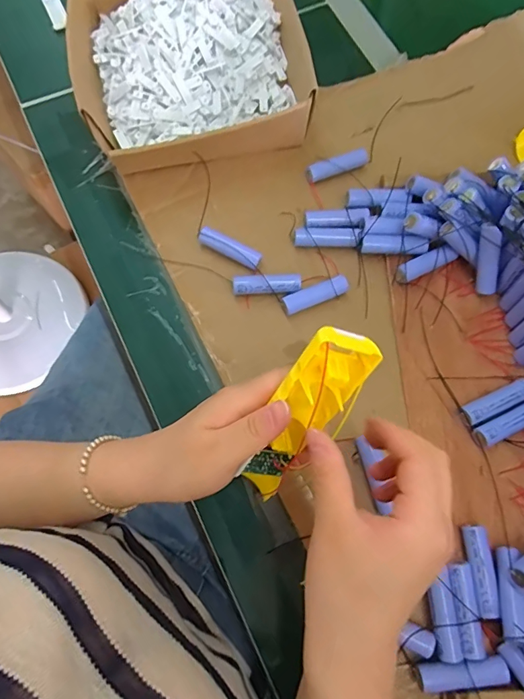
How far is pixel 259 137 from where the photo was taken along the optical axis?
449 mm

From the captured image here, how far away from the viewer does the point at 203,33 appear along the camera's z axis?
1.594 ft

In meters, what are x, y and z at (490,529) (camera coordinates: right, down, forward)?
(0.188, 0.148, 0.369)

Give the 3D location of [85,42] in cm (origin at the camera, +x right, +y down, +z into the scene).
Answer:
(-18.6, -32.4, 47.3)

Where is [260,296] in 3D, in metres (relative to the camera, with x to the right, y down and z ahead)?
(-0.002, -0.052, 0.443)

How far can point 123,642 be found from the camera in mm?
241

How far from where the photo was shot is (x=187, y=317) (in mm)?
441

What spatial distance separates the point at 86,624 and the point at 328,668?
0.133m

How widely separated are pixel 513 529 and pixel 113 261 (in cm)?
44.7

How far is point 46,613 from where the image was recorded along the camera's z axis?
0.743 ft

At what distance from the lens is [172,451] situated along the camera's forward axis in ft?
0.910

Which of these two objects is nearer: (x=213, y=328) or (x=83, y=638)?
(x=83, y=638)

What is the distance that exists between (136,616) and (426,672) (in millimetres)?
226

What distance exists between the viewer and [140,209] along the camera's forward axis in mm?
473

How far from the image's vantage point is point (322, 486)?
0.819ft

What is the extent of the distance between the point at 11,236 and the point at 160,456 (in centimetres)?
123.5

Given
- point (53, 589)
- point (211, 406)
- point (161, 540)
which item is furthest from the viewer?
point (161, 540)

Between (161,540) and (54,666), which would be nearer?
(54,666)

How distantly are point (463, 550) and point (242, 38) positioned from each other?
557 millimetres

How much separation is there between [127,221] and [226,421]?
0.969 ft

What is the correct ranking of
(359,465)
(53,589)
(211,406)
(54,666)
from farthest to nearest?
(359,465) > (211,406) > (53,589) > (54,666)

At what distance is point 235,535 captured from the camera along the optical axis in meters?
0.388

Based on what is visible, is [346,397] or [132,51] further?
[132,51]
